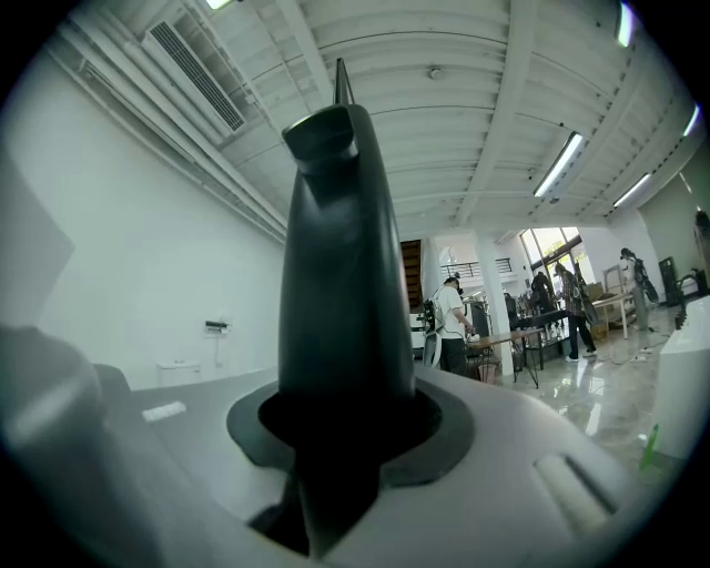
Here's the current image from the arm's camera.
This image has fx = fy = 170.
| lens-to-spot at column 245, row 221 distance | 201 cm |
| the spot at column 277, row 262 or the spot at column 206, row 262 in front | The spot at column 206, row 262 |
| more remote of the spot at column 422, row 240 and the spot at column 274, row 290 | The spot at column 422, row 240 |
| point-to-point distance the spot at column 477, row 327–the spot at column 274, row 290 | 344 cm |
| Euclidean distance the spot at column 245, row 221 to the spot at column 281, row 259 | 88 cm |
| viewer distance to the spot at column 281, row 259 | 272 cm |
